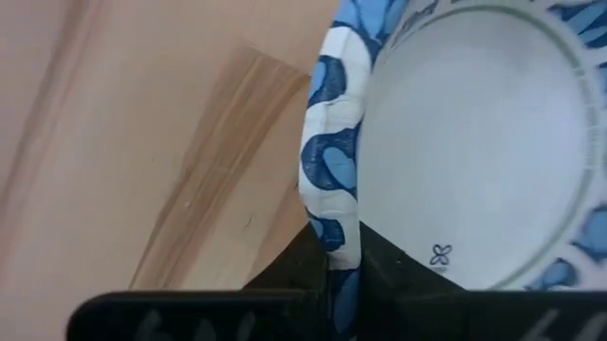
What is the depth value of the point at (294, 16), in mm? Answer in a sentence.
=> The point at (294, 16) appears at a camera distance of 126 mm.
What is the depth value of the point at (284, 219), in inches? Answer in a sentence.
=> The point at (284, 219) is at a depth of 5.5 in.
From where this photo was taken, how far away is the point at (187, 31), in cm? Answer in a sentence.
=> The estimated depth of the point at (187, 31) from the camera is 12.1 cm.
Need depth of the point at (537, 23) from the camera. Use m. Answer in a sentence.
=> The distance between the lens and the point at (537, 23) is 0.123 m.
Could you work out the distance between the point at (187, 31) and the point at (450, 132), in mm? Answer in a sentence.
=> Between the point at (187, 31) and the point at (450, 132), the distance is 118 mm.
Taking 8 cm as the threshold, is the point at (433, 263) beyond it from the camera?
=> yes
